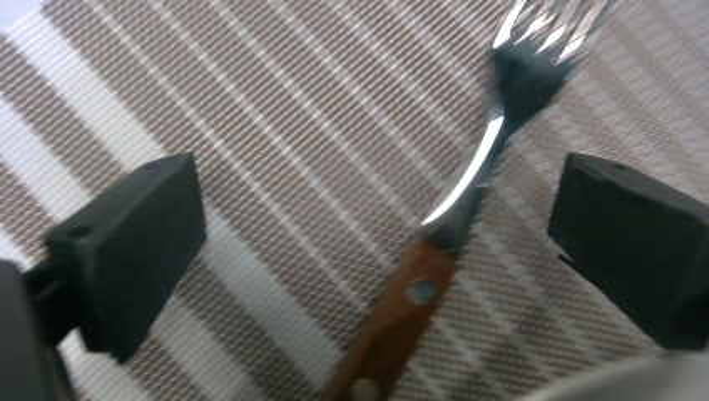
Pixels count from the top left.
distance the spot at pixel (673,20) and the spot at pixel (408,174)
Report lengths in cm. 8.6 centimeters
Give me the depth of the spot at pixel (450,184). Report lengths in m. 0.097 meters
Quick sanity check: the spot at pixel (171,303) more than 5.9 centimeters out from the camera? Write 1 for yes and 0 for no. 1
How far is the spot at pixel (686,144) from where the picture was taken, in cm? 9.8 centimeters
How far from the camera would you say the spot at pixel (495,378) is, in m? 0.094 meters
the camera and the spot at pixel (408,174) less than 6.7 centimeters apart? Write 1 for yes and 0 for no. 0
